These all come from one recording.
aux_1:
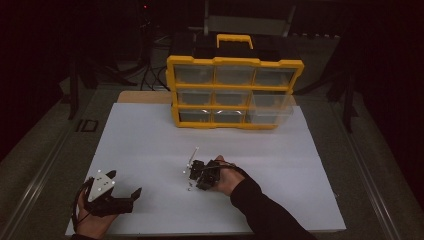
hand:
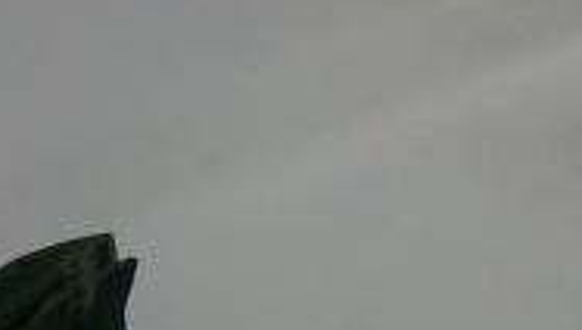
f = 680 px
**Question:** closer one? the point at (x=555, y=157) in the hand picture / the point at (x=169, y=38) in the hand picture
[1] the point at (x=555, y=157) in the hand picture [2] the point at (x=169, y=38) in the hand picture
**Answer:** 1

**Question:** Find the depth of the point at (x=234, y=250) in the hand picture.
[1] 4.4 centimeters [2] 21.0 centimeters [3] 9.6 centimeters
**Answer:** 2

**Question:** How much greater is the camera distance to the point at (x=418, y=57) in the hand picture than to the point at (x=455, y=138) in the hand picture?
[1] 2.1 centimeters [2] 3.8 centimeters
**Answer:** 2

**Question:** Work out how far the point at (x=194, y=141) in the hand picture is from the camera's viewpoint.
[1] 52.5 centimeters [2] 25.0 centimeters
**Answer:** 2

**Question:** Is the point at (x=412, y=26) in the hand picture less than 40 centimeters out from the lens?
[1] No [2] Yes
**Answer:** 2

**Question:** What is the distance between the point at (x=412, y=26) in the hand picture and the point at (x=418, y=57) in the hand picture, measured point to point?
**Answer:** 2.2 centimeters

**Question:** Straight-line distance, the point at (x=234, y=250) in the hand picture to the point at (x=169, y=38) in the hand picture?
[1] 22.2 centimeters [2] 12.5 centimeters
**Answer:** 2

